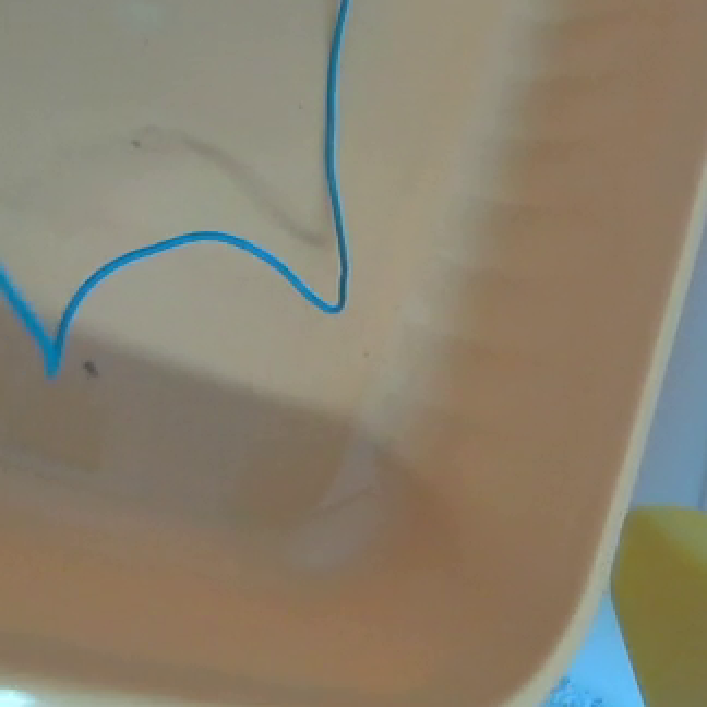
lateral delta fingertips to the orange tray located at (548,254)
(a) 8.8 centimetres right
(b) 8.8 centimetres left
(a) 8.8 centimetres right
Distance the end effector must still advance to come level with the orange tray located at (548,254)?
(a) 2.0 centimetres
(b) 3.9 centimetres
(c) 7.6 centimetres
(d) 14.8 centimetres
(d) 14.8 centimetres
